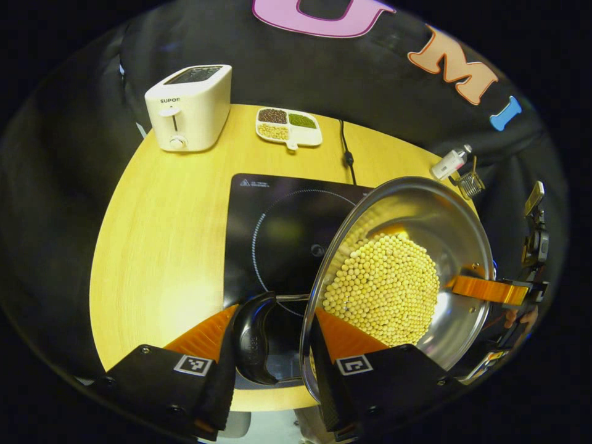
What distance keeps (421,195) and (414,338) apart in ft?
0.66

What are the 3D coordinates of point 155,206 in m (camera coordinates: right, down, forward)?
(-0.232, -0.031, 0.266)

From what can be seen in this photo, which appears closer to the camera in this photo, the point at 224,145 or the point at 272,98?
the point at 224,145

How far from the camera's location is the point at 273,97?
436 mm

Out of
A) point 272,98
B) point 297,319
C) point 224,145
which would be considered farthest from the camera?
point 272,98

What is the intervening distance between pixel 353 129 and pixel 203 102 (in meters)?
0.43

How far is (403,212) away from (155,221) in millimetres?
348

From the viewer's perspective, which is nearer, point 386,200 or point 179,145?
point 386,200

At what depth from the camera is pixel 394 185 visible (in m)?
0.15

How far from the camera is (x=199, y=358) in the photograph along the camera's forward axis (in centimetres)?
6.0

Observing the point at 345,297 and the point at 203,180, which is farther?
the point at 203,180

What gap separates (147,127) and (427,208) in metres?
0.82

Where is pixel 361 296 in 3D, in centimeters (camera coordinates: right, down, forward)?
(7.1, 8.7, 18.6)

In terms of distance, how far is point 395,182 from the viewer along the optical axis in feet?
0.50

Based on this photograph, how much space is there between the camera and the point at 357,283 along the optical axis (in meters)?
0.19

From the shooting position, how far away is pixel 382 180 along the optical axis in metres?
0.44

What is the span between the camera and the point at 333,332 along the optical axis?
3.95 inches

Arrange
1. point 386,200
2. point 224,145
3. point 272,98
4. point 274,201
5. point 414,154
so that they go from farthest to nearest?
point 414,154, point 272,98, point 224,145, point 274,201, point 386,200

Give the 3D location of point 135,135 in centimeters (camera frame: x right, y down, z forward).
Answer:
(-57.5, -37.2, 48.0)

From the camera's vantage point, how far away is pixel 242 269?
0.23 meters

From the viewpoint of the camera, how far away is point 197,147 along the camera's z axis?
316 mm

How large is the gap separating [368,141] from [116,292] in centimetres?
69.7

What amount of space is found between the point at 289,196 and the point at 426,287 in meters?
0.24
